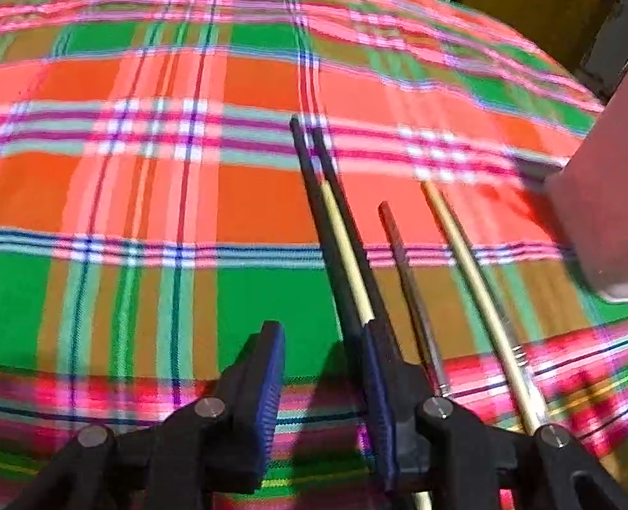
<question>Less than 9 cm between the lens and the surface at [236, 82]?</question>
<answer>no</answer>
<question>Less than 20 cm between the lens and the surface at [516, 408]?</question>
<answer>yes</answer>
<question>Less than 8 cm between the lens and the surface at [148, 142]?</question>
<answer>no</answer>
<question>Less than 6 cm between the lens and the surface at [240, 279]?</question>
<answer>no</answer>
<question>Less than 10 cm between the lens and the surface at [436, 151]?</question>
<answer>no</answer>
